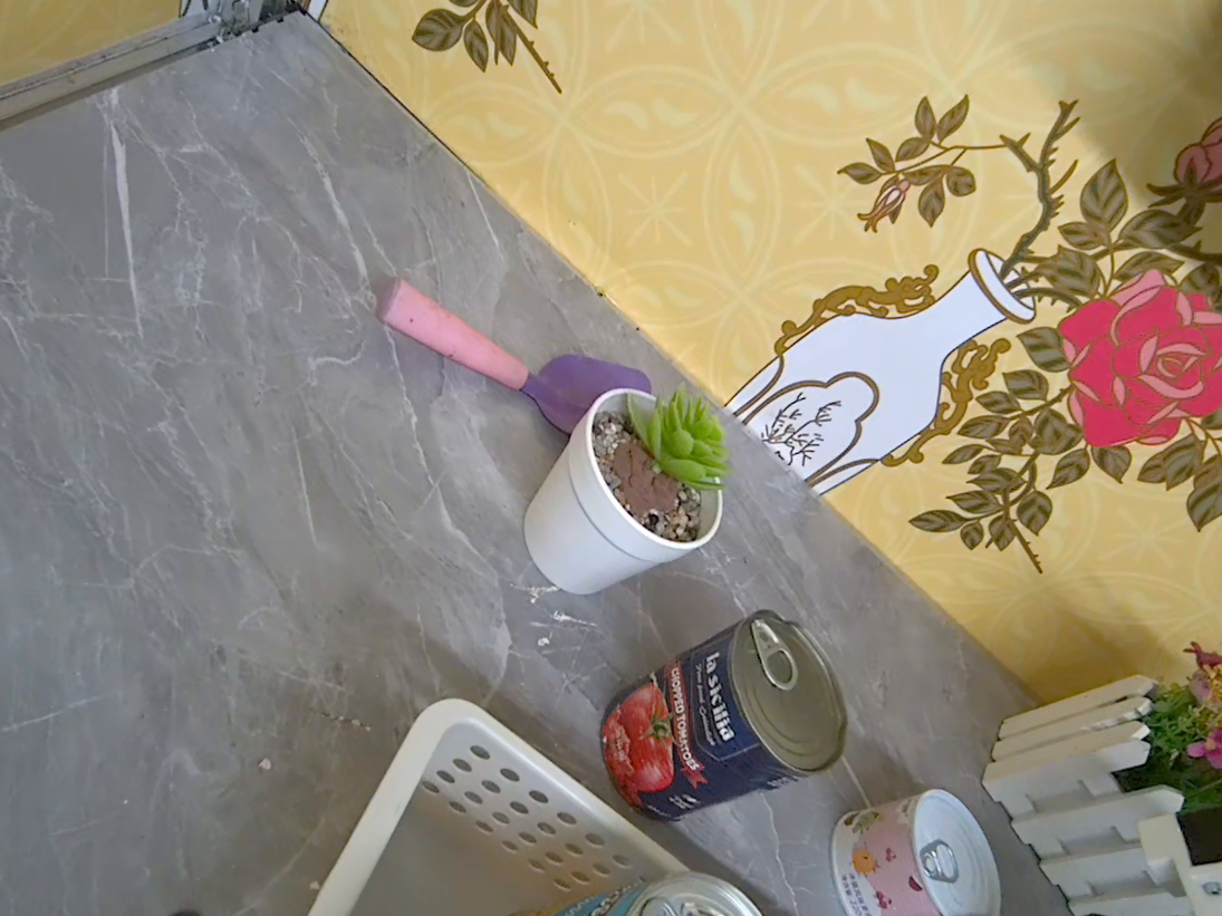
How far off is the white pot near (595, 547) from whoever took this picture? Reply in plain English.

Its depth is about 396 millimetres.

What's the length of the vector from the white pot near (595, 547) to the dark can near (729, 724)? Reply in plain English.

112 millimetres or so.

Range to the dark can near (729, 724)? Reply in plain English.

I'd say 334 millimetres.

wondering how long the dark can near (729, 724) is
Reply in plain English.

123 millimetres end to end.

